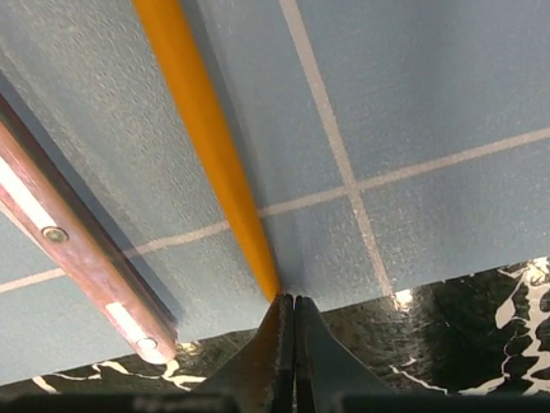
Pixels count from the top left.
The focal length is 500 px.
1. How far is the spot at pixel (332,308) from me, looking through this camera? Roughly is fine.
Around 16 cm.
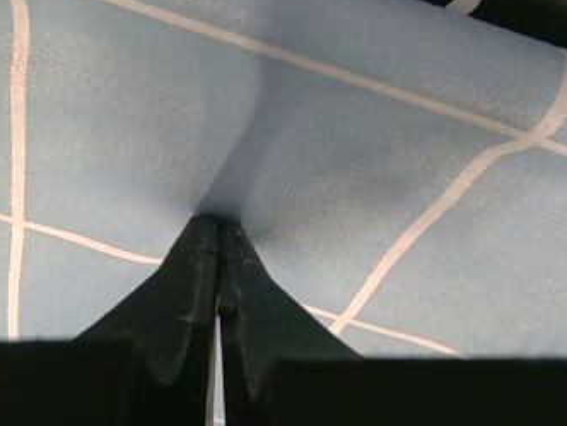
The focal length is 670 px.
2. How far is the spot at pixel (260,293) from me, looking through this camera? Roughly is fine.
Around 10 cm.
